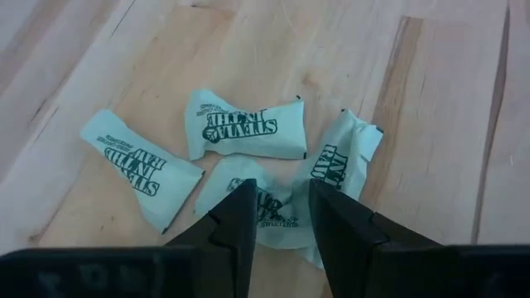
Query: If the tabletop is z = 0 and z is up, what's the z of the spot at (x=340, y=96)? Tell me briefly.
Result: Its height is 0 millimeters.
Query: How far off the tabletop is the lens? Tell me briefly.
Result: The camera is at 113 millimeters.
